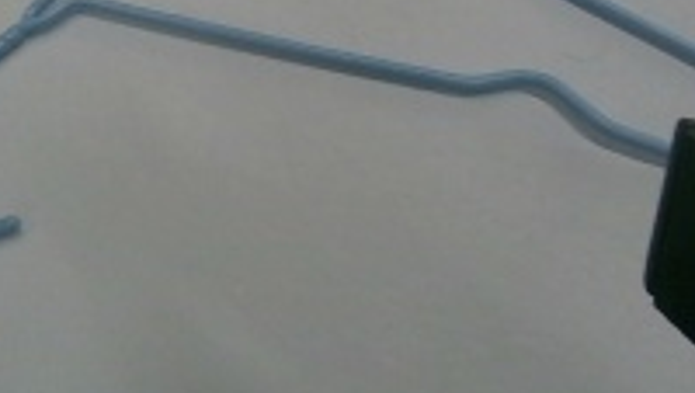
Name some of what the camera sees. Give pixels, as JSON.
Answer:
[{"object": "hanger", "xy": [53, 8]}]

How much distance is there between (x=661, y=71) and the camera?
9.17 inches

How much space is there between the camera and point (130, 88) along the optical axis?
0.730 ft

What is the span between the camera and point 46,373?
186mm

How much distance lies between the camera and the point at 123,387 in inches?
7.33

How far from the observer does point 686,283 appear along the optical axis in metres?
0.10

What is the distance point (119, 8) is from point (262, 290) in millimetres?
104

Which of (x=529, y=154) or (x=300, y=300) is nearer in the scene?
(x=300, y=300)

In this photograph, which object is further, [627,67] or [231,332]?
[627,67]

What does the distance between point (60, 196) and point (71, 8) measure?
6.8 cm

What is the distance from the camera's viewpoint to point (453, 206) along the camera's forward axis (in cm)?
21.2

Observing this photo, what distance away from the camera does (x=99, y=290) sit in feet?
0.64

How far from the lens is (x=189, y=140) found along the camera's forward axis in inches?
8.50

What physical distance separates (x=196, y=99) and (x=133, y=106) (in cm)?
1.9

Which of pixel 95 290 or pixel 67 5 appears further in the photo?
pixel 67 5

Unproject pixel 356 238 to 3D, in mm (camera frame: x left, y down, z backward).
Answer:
(-1, 11, -206)

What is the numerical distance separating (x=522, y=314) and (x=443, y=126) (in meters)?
0.06

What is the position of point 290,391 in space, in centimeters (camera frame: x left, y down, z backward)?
(1.5, 4.7, -18.9)
